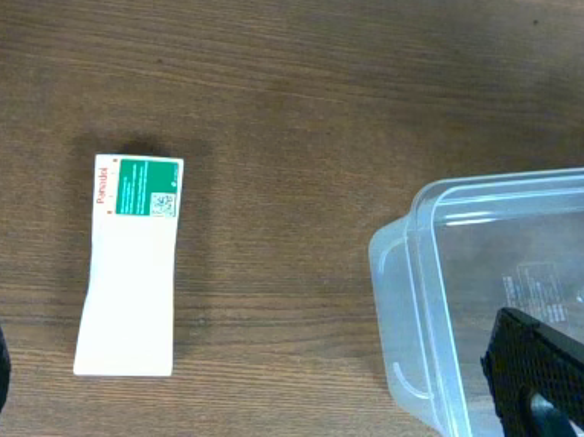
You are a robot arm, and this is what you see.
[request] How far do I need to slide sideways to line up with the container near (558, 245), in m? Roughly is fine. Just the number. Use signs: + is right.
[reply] 0.21
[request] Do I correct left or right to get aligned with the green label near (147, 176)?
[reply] left
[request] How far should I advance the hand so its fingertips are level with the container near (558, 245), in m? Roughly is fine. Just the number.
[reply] 0.21
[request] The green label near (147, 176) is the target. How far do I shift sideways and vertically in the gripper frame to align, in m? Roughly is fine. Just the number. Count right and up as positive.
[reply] -0.06, -0.06
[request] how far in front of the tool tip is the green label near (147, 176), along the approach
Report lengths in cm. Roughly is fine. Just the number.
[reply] 18
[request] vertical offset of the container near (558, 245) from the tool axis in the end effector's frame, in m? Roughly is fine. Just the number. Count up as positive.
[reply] -0.13
